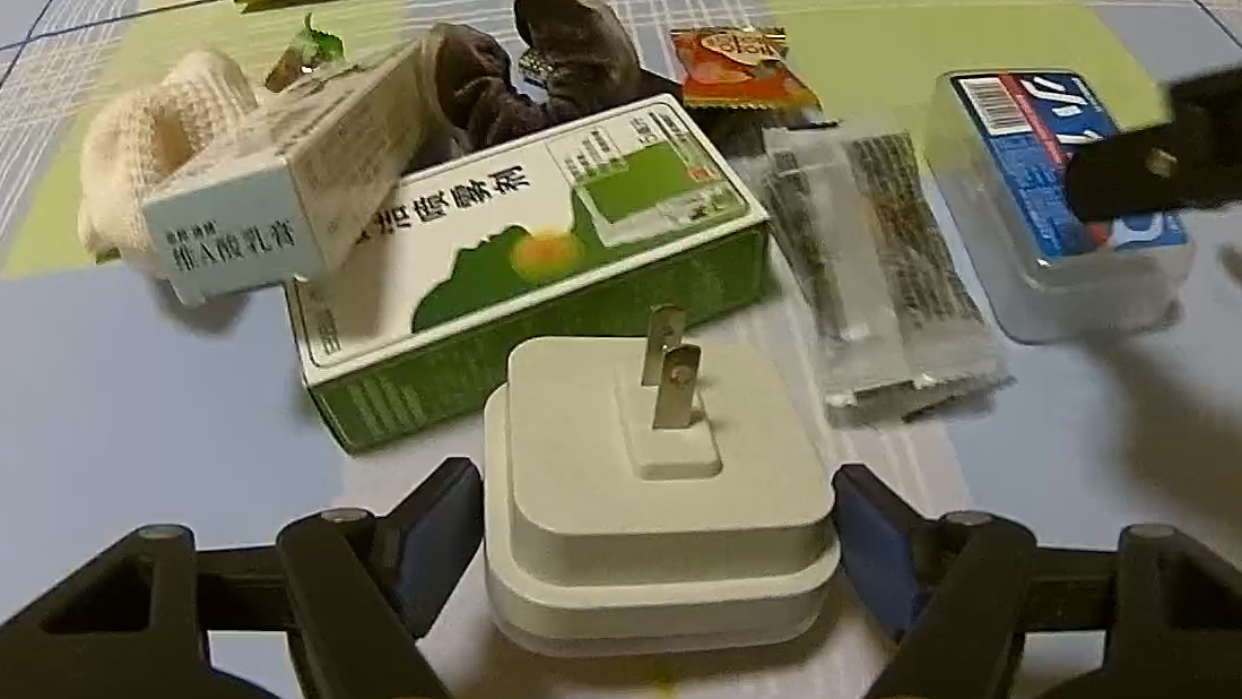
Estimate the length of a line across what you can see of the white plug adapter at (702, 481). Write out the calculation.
Real span ~ 5.7 cm
Edge pixels: (486, 499), (826, 472)
Apparent span = sqrt((826 - 486)**2 + (499 - 472)**2) = 341 px
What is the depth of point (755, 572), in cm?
13.1
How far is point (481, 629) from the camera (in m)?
0.166
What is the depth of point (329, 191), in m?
0.168
